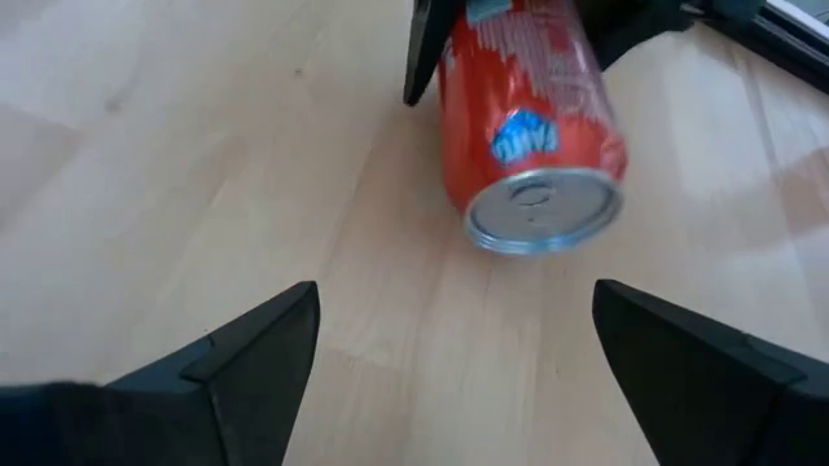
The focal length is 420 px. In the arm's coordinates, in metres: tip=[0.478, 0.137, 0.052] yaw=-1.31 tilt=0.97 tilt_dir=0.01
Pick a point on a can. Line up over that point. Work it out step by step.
Can: at (534, 143)
Going straight down, the gripper lands at: (395, 357)
Gap right in the image ≈ 0.023 m
Gap up in the image ≈ 0.052 m
Image right, in the arm's axes = (cos(yaw), sin(yaw)) = (cos(-1.31), sin(-1.31)) = (0.258, -0.966)
Image up, in the arm's axes = (-sin(yaw), cos(yaw)) = (0.966, 0.258)
Move = gap right × image right + gap up × image up = 0.023 × (0.258, -0.966) + 0.052 × (0.966, 0.258) = (0.056, -0.009) m
Target = tip + move = (0.478, 0.137) + (0.056, -0.009) = (0.534, 0.128) m
Distance to move = √(0.056² + (-0.009)²) = 0.057 m
Lined up already (within 0.02 m)? 0.057 ≥ 0.02, so no
